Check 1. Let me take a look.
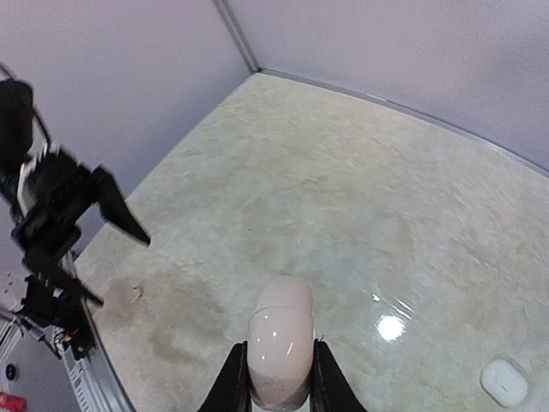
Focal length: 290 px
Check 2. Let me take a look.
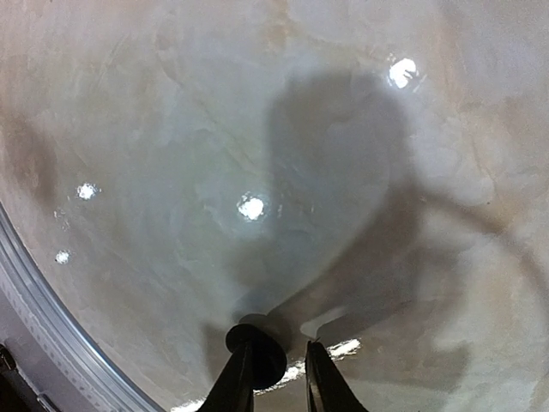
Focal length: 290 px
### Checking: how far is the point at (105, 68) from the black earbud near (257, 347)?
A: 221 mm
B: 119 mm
B

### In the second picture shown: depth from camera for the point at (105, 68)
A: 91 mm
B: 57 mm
A

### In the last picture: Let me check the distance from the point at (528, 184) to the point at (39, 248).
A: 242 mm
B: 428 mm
A

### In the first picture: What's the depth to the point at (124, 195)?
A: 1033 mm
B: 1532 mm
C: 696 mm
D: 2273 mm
C

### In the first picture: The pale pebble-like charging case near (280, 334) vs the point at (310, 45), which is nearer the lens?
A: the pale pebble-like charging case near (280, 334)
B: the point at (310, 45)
A

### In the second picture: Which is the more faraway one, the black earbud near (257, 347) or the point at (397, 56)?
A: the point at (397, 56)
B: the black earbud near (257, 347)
B

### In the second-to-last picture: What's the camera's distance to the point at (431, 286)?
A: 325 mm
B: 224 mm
A

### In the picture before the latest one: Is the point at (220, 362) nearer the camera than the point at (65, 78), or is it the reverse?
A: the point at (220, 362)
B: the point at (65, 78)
A

